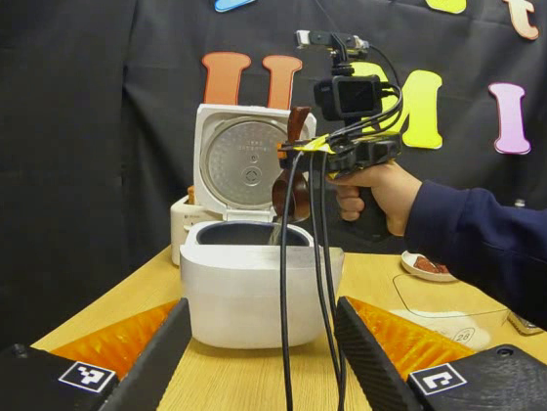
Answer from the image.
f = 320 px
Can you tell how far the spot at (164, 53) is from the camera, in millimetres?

About 815 millimetres.

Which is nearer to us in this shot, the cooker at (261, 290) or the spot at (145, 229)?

The cooker at (261, 290).

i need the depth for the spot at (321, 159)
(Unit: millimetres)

About 320 millimetres.

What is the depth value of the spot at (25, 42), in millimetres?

About 465 millimetres.

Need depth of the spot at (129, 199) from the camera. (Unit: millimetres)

About 919 millimetres.

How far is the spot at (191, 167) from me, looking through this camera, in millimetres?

About 902 millimetres.

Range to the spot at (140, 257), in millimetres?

About 968 millimetres.

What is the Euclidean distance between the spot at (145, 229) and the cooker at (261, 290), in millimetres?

About 708 millimetres.

